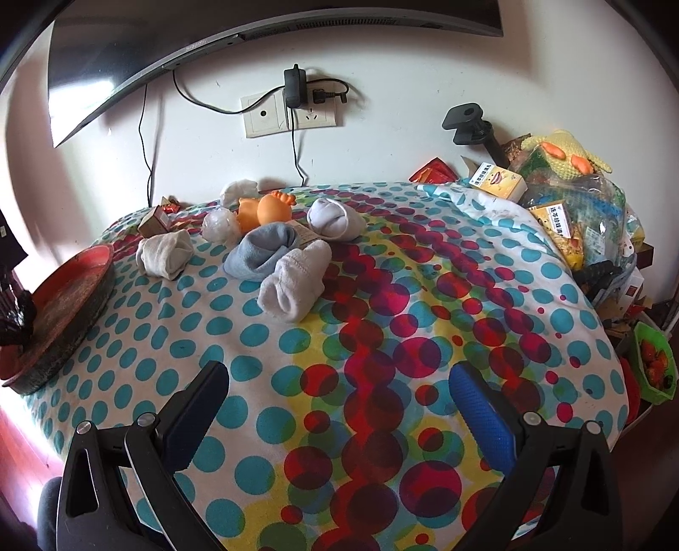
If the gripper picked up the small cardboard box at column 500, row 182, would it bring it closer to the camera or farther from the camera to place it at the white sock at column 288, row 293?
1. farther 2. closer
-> 2. closer
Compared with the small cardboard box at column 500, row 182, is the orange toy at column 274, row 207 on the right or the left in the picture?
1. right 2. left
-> 2. left
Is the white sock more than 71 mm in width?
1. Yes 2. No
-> 2. No
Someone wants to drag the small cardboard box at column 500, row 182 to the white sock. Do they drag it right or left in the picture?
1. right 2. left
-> 2. left
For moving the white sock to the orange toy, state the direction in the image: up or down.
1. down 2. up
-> 2. up
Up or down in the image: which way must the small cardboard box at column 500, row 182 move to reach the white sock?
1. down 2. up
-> 1. down
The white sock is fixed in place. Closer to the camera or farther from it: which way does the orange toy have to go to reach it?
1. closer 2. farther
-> 1. closer
